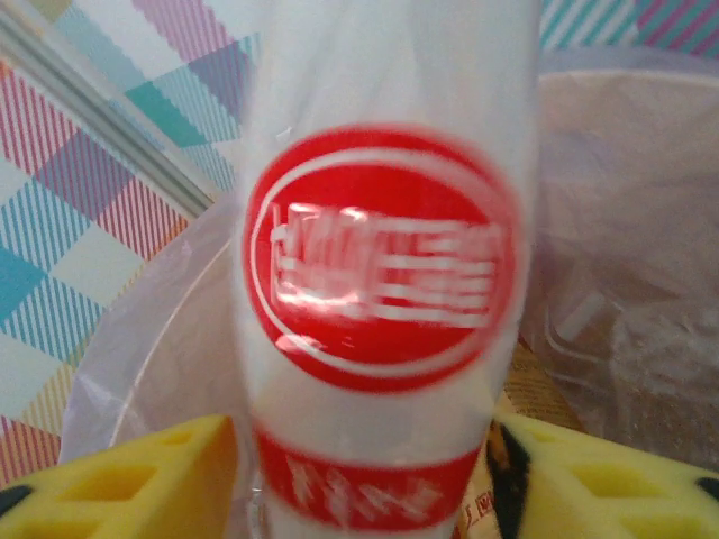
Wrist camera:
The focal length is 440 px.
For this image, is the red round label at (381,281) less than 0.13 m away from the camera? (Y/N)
Y.
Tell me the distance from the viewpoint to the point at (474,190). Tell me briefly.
The camera is 0.067 m from the point at (474,190).
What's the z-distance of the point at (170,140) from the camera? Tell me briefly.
0.570 m.
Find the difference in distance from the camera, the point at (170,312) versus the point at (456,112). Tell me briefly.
Looks like 0.147 m.
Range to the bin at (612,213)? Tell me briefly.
I'd say 0.200 m.
